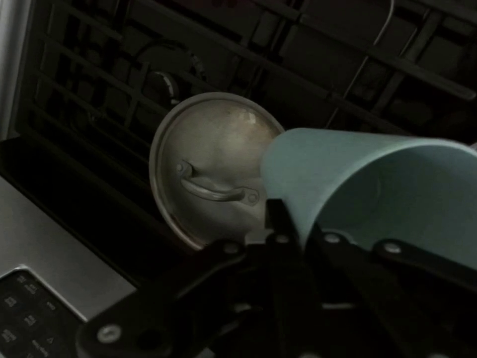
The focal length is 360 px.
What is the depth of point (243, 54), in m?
0.382
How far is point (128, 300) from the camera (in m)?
0.097
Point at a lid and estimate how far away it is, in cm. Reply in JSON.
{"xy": [208, 161], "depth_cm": 42.2}
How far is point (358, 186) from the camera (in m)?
0.222
